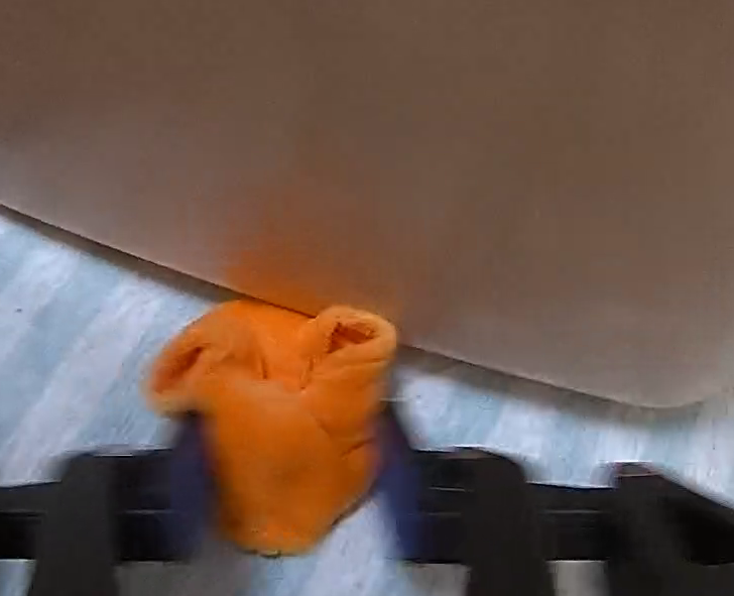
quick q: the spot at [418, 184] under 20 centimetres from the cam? yes
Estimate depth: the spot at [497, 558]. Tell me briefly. 7.4 centimetres, roughly.
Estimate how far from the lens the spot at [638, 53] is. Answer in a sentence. Its depth is about 9.0 centimetres.
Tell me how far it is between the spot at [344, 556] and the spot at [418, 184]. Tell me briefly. About 7.9 centimetres, straight-line.
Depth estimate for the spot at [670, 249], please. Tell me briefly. Looks like 11.9 centimetres.
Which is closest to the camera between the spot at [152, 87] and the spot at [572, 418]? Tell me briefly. The spot at [152, 87].
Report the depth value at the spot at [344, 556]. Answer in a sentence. I'd say 15.2 centimetres.
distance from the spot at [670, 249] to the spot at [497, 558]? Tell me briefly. Just about 6.8 centimetres.
